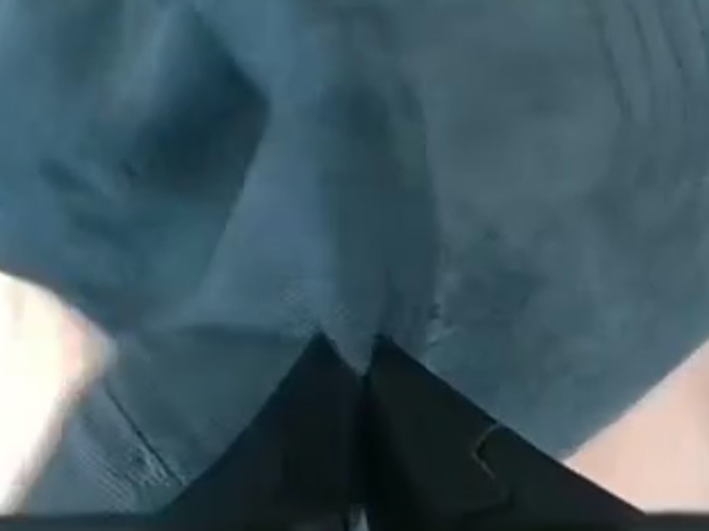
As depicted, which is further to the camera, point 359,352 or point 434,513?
point 359,352

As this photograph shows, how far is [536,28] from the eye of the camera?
11.8 cm

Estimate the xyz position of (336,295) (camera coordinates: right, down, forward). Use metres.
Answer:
(-0.003, 0.004, 0.104)

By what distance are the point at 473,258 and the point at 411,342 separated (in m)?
0.017

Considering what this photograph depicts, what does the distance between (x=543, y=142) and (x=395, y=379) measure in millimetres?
52

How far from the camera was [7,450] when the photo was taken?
0.244 meters

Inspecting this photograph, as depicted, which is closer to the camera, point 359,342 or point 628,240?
point 359,342

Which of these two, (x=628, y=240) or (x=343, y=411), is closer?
(x=343, y=411)

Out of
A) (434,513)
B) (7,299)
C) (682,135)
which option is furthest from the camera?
(7,299)

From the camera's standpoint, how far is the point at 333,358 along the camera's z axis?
3.78 inches

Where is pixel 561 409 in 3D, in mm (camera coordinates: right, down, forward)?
(36, 25, 136)

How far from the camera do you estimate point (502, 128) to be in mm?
118

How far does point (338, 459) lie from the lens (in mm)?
70

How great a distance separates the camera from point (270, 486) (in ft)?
0.209

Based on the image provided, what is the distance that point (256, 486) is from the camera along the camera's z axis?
2.51 inches

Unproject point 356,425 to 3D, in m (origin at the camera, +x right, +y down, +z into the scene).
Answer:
(0.000, 0.018, 0.085)

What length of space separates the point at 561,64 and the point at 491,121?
15mm

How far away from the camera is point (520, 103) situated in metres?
0.118

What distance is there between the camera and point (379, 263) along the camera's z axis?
108mm

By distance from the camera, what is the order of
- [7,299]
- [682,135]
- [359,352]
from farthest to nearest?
1. [7,299]
2. [682,135]
3. [359,352]

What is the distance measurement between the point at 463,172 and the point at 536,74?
20mm

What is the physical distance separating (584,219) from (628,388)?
3.7 cm
